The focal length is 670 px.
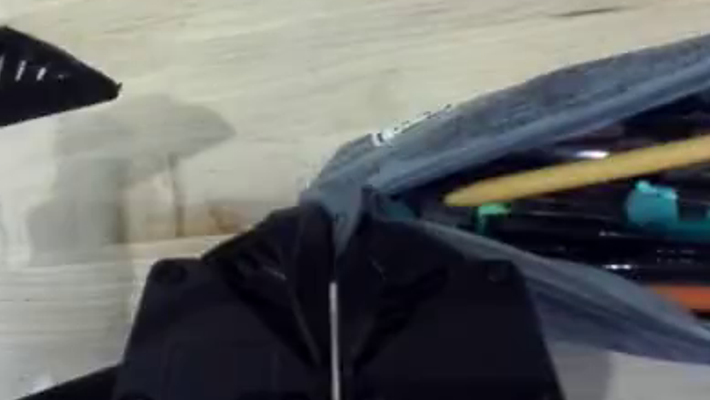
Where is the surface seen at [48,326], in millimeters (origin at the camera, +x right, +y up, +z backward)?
(-161, -66, -346)

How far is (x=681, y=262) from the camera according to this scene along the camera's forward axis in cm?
26.3

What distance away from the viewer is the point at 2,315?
0.352m

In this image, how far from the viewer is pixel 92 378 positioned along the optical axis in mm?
227

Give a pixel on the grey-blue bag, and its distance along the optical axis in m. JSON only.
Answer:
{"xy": [595, 94], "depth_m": 0.222}

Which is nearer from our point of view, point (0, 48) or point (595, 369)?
point (0, 48)

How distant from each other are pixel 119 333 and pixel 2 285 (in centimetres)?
7.5

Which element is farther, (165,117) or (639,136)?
(165,117)

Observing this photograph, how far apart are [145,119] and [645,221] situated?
0.812 feet

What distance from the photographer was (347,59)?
1.102 feet

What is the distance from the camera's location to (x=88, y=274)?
1.134 feet

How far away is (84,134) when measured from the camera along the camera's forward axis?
1.177ft

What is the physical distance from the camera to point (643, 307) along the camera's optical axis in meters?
0.215

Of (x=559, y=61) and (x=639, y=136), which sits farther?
(x=559, y=61)

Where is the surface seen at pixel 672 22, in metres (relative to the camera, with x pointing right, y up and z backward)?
(0.145, 0.081, -0.309)

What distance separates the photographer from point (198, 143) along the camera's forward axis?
34.5cm

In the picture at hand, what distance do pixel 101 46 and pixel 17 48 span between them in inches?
6.09

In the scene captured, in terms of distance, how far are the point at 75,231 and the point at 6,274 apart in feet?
0.152
